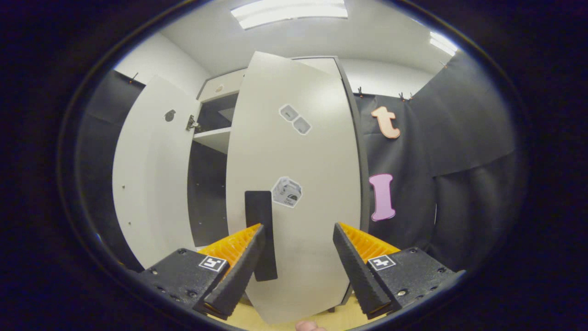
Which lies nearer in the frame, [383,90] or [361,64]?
[383,90]

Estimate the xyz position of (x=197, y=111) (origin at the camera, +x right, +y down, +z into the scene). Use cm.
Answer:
(-34.4, -22.8, 39.8)

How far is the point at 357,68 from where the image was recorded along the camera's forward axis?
1.068 meters

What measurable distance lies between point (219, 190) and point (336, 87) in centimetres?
60.3

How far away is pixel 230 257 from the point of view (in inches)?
3.16

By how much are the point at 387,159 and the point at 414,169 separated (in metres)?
0.222

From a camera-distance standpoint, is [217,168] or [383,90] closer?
[217,168]

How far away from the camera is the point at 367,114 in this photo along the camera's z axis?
898 mm

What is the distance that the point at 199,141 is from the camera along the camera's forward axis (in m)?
0.430

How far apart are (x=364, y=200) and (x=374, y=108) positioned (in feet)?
3.118

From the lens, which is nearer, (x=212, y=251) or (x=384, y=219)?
(x=212, y=251)

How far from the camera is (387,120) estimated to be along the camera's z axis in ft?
2.753

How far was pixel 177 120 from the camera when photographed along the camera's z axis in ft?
1.031

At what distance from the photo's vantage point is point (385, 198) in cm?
74.0

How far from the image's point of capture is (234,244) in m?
0.100

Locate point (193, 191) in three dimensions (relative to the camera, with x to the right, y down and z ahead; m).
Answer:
(-0.341, 0.088, 0.403)

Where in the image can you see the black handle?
(265, 251)

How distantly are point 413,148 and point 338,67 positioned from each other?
0.790m
